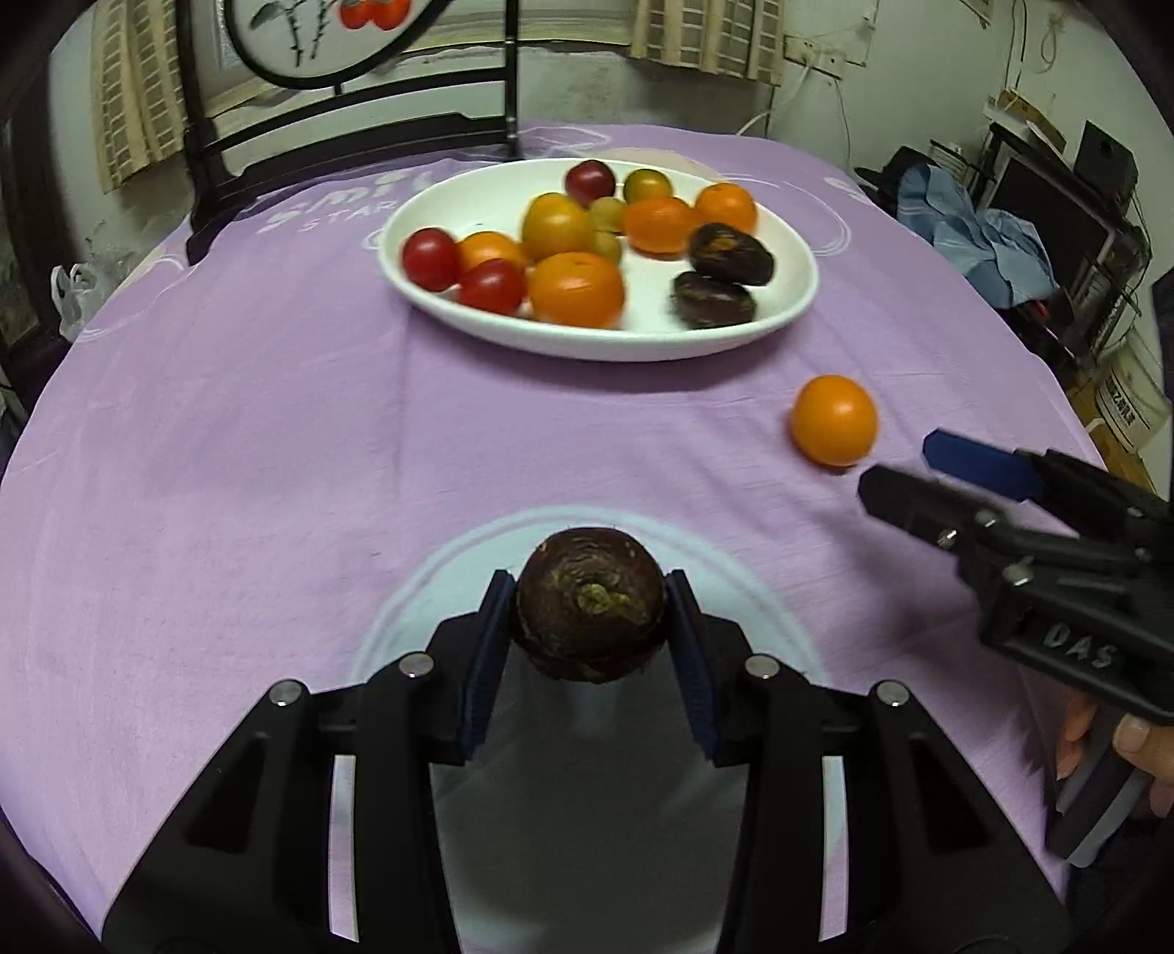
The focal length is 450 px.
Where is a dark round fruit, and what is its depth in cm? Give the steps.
Position in the image: (588, 588)
Opposite edges: (517, 604), (663, 606)
Apparent size = sqrt((663 - 517)^2 + (606 - 604)^2) = 146 px
Actual size: about 3.6 cm
Distance from the camera = focal length * actual size / apparent size = 450 * 3.6 / 146 = 11.1 cm
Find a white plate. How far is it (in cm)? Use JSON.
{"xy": [491, 197], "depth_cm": 28.5}
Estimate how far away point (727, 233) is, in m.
0.176
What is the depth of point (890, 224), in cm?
35.6
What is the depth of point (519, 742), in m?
0.111
